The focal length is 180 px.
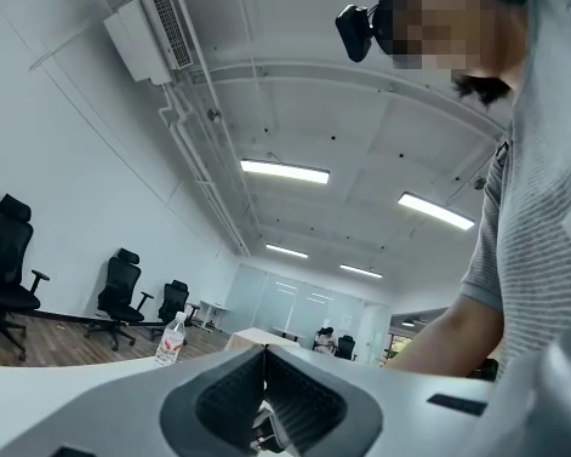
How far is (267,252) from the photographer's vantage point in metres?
5.816

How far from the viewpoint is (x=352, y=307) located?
16.715ft

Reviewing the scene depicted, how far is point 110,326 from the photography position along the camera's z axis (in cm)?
149.3

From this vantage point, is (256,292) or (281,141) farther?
(256,292)

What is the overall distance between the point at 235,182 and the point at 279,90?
2.325 m

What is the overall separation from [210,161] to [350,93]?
2680 mm

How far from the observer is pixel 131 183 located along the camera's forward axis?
191.2cm

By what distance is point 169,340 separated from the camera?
1.333 ft

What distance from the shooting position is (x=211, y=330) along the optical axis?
13.804ft

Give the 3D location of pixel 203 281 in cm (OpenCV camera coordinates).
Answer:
(-203.4, 130.5, 409.8)

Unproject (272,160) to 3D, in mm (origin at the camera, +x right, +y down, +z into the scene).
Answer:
(-228, -1266, 3346)

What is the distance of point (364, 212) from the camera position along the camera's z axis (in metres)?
3.913

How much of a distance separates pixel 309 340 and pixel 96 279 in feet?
16.626

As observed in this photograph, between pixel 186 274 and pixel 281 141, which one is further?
pixel 186 274

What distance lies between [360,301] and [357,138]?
14.909 ft

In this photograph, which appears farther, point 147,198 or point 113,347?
point 147,198

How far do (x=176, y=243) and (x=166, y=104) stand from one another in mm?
2310

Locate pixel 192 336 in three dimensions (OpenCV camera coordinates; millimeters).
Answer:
(-1921, 2246, 3097)

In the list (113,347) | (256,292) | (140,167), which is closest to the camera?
(113,347)

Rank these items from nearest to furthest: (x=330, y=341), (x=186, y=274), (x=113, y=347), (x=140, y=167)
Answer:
(x=113, y=347) < (x=140, y=167) < (x=186, y=274) < (x=330, y=341)

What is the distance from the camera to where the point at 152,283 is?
2.474 meters

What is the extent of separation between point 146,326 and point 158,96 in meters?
3.714

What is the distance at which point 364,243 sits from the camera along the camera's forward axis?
505.6 cm
